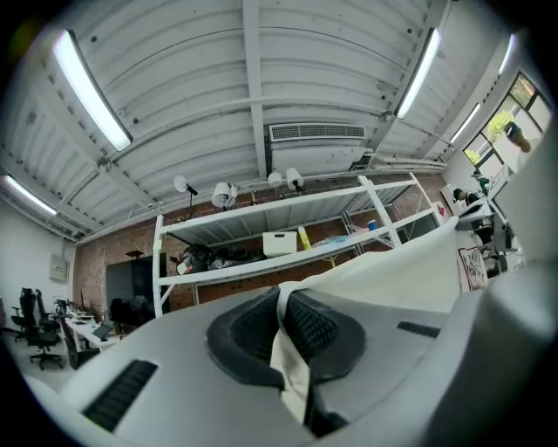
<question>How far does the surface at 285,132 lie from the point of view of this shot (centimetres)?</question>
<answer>119.6 cm</answer>
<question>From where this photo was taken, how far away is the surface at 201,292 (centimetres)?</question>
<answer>125.5 cm</answer>
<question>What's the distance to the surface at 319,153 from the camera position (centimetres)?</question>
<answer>146.9 cm</answer>
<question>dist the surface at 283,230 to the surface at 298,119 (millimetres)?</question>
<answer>1340 mm</answer>
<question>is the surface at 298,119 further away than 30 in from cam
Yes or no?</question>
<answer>yes</answer>
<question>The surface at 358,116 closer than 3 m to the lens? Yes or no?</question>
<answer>yes</answer>
